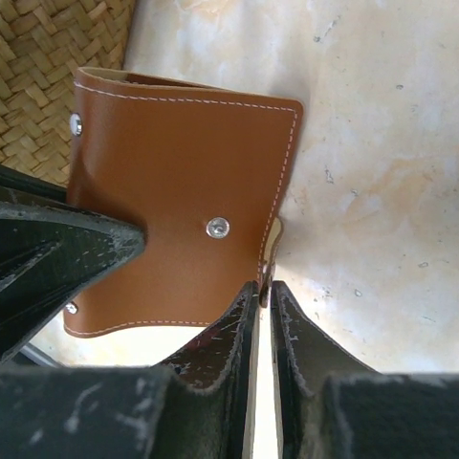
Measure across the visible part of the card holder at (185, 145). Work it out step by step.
Physical size ≈ 7.6 cm
Edge pixels: (68, 201), (275, 218)
Size in the image = √((275 − 68)² + (218 − 201)²) = 208 px
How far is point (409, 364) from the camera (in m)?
0.155
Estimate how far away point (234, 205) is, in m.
0.159
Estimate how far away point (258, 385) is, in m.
0.205
